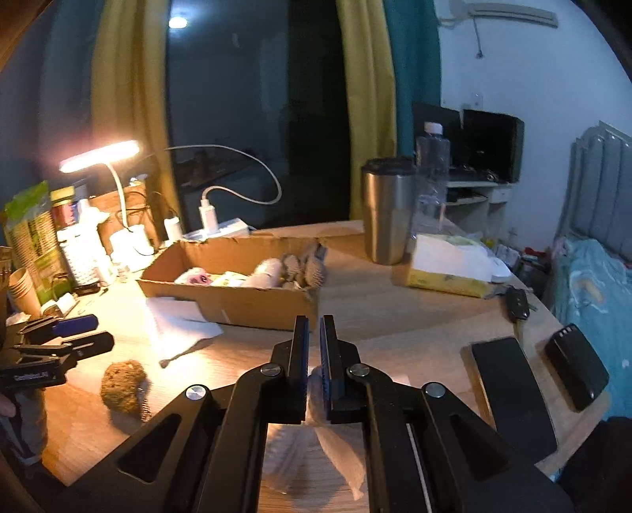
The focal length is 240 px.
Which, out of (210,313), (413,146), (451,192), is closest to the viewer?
(210,313)

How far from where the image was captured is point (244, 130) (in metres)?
0.774

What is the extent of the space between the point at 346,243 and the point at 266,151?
1.914ft

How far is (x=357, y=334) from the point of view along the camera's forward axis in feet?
0.892

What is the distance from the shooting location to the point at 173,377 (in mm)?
220

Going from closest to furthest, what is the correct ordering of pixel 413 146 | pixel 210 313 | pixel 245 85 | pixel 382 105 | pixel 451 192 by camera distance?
1. pixel 210 313
2. pixel 245 85
3. pixel 382 105
4. pixel 413 146
5. pixel 451 192

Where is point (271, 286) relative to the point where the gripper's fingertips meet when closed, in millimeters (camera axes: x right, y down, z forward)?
(-54, 1, 183)

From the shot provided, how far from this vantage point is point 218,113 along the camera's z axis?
0.697m

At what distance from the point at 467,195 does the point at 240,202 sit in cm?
118.7

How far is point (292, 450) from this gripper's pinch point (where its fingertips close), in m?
0.128

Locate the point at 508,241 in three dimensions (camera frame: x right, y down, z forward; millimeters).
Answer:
(1568, -135, 1479)

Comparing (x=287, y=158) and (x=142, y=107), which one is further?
(x=287, y=158)

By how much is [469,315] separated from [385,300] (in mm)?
122

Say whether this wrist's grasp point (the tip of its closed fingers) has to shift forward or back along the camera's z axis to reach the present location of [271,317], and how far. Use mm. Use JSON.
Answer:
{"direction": "forward", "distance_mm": 140}

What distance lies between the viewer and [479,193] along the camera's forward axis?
1189 millimetres

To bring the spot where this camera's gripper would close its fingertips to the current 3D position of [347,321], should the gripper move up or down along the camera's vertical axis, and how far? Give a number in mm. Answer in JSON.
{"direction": "down", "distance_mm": 42}

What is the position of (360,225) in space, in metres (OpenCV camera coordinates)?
(0.108, -0.075, 0.545)

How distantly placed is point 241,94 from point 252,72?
0.105m

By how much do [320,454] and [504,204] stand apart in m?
1.799

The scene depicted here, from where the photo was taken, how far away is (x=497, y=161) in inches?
44.75

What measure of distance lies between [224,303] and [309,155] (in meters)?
0.812

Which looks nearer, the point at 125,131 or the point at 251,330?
the point at 251,330

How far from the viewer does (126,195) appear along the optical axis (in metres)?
0.418

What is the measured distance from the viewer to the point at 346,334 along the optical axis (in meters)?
0.274

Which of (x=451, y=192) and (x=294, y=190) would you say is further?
(x=451, y=192)

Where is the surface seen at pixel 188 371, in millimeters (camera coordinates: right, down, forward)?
(-142, 130, 230)

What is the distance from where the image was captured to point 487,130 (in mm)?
1128
